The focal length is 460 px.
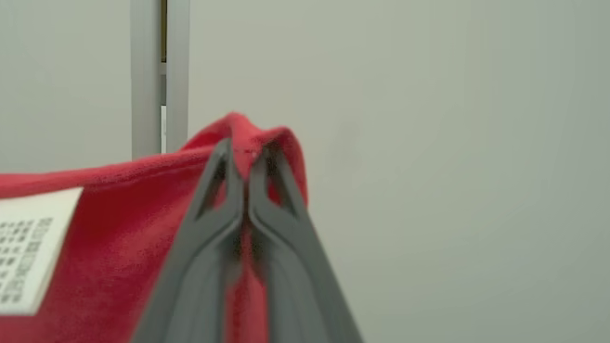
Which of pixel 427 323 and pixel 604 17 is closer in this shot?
pixel 604 17

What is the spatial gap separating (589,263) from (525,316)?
0.093m

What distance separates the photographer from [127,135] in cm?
58.8

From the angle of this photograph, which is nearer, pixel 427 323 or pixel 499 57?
pixel 499 57

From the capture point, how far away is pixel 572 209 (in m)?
0.565

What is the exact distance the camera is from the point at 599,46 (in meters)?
0.526

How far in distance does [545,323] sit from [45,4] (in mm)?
739

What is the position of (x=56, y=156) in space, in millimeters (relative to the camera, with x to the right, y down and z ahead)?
(-346, -18, 600)

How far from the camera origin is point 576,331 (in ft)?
1.947

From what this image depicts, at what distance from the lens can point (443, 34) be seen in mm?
533

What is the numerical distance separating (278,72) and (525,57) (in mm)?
275

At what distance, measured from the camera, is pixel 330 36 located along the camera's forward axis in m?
0.541

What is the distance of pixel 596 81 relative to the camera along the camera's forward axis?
1.753ft

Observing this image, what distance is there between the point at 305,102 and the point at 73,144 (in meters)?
0.323

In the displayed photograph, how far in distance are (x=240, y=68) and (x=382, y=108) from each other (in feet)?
0.577

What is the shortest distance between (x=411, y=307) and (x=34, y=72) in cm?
57.9

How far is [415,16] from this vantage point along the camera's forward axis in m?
0.531

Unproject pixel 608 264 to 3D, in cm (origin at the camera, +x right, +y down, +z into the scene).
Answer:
(33.4, 10.1, 57.5)

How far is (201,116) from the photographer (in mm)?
569

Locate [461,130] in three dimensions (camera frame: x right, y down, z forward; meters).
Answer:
(0.177, -0.049, 0.555)
